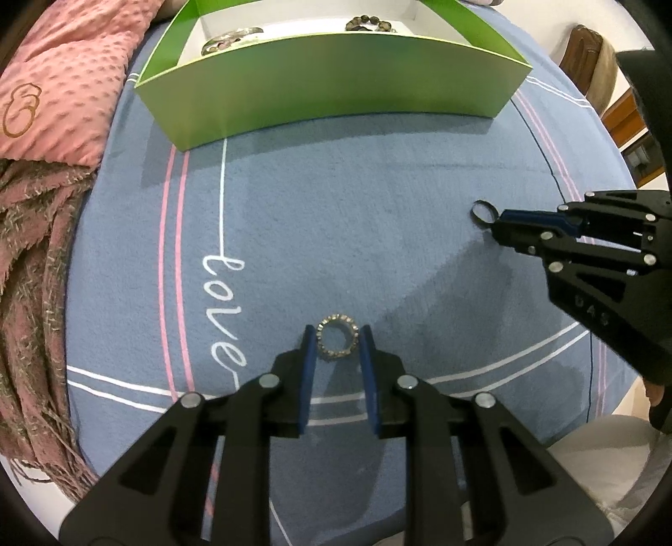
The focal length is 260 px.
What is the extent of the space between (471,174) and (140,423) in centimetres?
29.4

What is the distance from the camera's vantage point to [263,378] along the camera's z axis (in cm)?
8.0

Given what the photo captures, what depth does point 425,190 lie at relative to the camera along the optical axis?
157 millimetres

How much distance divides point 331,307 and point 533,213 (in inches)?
5.30

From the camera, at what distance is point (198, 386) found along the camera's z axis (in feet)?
0.406

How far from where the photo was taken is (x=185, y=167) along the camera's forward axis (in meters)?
0.152

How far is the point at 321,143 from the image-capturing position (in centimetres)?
16.0

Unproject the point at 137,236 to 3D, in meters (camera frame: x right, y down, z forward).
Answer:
(-0.138, -0.022, 0.140)

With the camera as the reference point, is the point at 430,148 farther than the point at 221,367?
Yes

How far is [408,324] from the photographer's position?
0.139 meters

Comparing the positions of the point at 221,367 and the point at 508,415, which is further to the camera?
the point at 221,367

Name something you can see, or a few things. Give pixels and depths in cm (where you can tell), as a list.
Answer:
- green box (336,80): 12.9 cm
- fringed scarf (30,273)
- chunky studded ring (337,341)
- blue bedspread (378,202): 15.3 cm
- pink pillow (63,84)

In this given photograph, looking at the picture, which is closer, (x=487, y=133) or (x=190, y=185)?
(x=190, y=185)

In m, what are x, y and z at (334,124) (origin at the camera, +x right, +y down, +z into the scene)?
(-0.001, -0.102, 0.164)

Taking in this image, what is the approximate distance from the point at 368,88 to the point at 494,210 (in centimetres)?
12.2

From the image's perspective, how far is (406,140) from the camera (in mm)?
165

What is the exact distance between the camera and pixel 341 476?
0.383ft

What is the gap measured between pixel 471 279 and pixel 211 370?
16.5 centimetres
